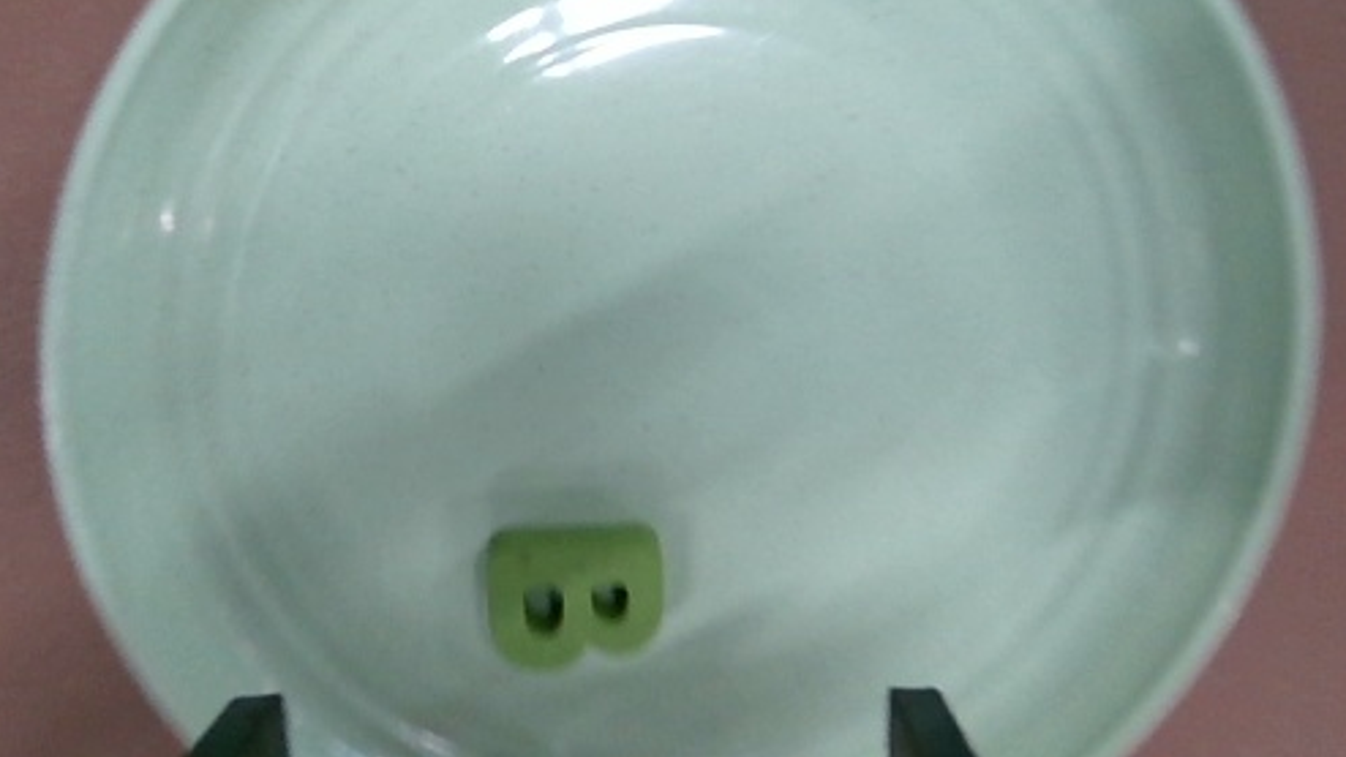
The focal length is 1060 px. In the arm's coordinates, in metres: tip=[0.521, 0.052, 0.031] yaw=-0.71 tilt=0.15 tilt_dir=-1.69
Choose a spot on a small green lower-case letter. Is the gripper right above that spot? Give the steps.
Small green lower-case letter: at (570, 589)
Where the gripper would land: (583, 637)
Gap right in the image ≈ -0.003 m
Gap up in the image ≈ 0.009 m
Image right, in the arm's axes = (cos(yaw), sin(yaw)) = (cos(-0.71), sin(-0.71)) = (0.758, -0.652)
Image up, in the arm's axes = (-sin(yaw), cos(yaw)) = (0.652, 0.758)
Move = gap right × image right + gap up × image up = -0.003 × (0.758, -0.652) + 0.009 × (0.652, 0.758) = (0.004, 0.009) m
Target = tip + move = (0.521, 0.052) + (0.004, 0.009) = (0.525, 0.061) m
Length of the move = √(0.004² + 0.009²) = 0.010 m
Lined up (within 0.02 m)? 0.010 < 0.02, so yes
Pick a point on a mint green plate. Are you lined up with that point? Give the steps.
Mint green plate: at (701, 126)
Where the gripper would land: (583, 637)
Gap right in the image ≈ 0.022 m
Gap up in the image ≈ 0.088 m
Image right, in the arm's axes = (cos(yaw), sin(yaw)) = (cos(-0.71), sin(-0.71)) = (0.758, -0.652)
Image up, in the arm's axes = (-sin(yaw), cos(yaw)) = (0.652, 0.758)
Move = gap right × image right + gap up × image up = 0.022 × (0.758, -0.652) + 0.088 × (0.652, 0.758) = (0.074, 0.052) m
Target = tip + move = (0.521, 0.052) + (0.074, 0.052) = (0.595, 0.104) m
Length of the move = √(0.074² + 0.052²) = 0.090 m
Lined up (within 0.02 m)? 0.090 ≥ 0.02, so no
